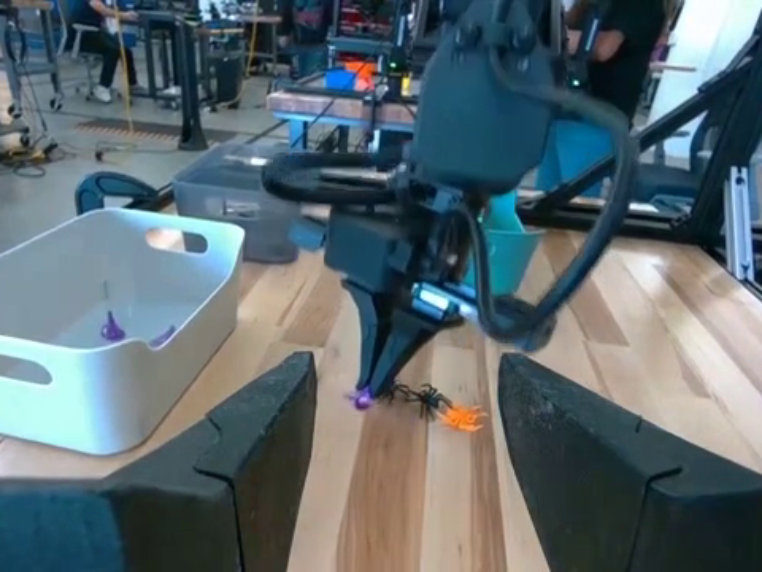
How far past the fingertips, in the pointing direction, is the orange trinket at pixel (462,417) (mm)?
210 mm.
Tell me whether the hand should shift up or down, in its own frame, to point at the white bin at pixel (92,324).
Down.
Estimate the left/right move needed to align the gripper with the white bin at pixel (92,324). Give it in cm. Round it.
Left 24 cm.
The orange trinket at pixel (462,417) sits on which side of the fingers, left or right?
Right.
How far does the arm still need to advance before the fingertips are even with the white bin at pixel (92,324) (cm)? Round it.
29 cm.
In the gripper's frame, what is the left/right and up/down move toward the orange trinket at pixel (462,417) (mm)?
Right 56 mm / down 149 mm.
